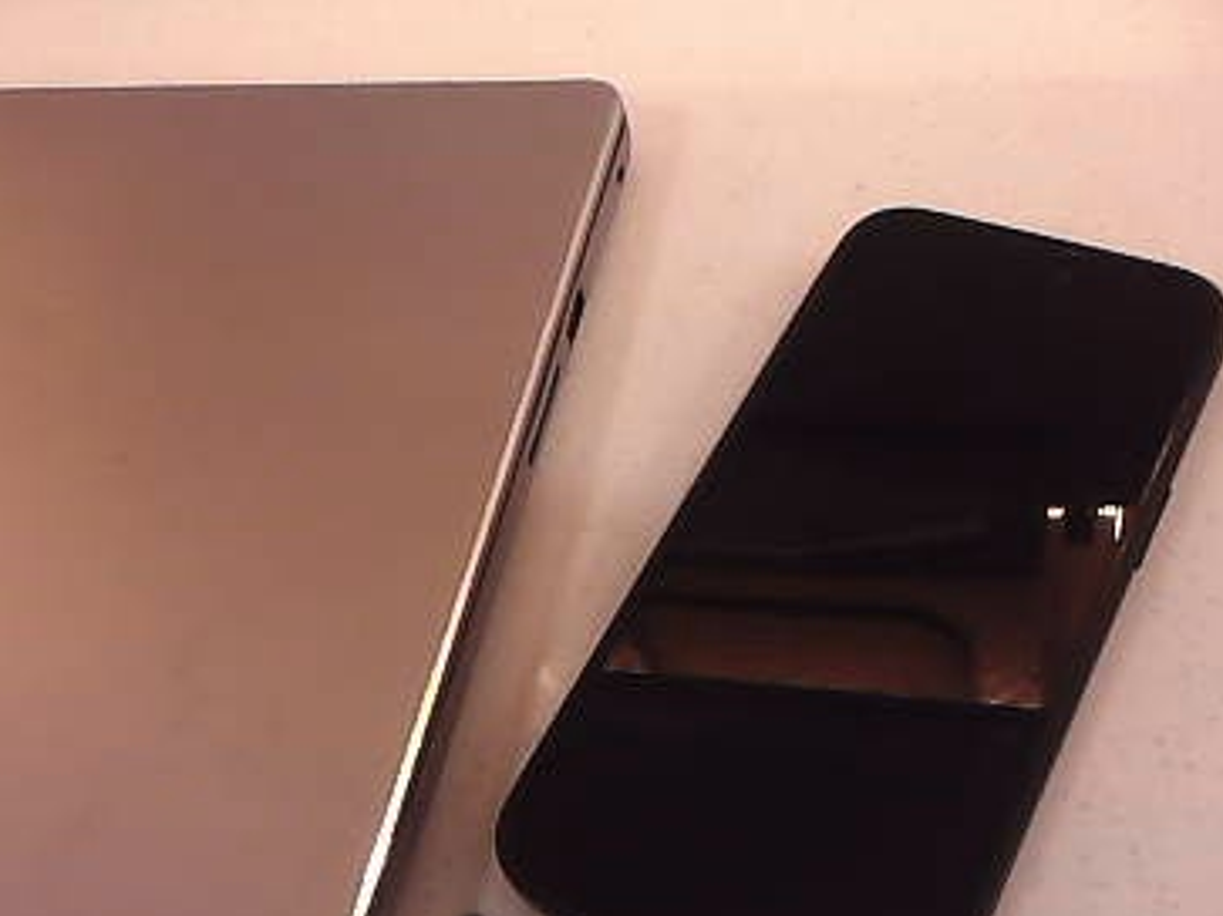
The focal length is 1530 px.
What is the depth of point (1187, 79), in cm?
35.3
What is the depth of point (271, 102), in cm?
38.0
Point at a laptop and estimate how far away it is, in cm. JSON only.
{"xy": [52, 449], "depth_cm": 31.8}
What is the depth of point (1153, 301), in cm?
29.8
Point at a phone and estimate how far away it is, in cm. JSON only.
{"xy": [779, 786], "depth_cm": 25.1}
